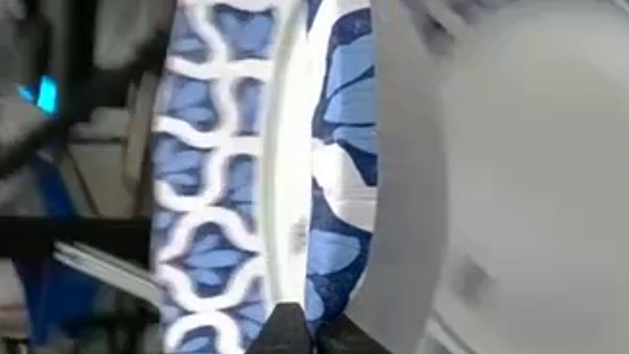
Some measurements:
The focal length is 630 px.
[request] Is the point at (264, 68) nearer to the camera than the point at (0, 248), or the other way round?
[reply] point at (264, 68)
[request] Estimate how far from the lens the point at (604, 221) is. In m, please. Number only.
[reply] 0.206
[request] How much distance separates the camera from the point at (182, 47)? In m, please. Number only.
[reply] 0.208
[request] Tell me if the point at (12, 105) is farther away than the point at (399, 130). (Y/N)
[reply] Y
[request] Find the distance between the point at (411, 296) and the camera. In m, please. Number only.
[reply] 0.124
[request] What's the as-the-crow-flies distance from the point at (411, 296) to the point at (182, 47)? In m, please. Number only.
[reply] 0.125
[request] Tell me how far it is between the point at (0, 248) and the point at (12, 105). In m, please. Number only.
[reply] 0.572
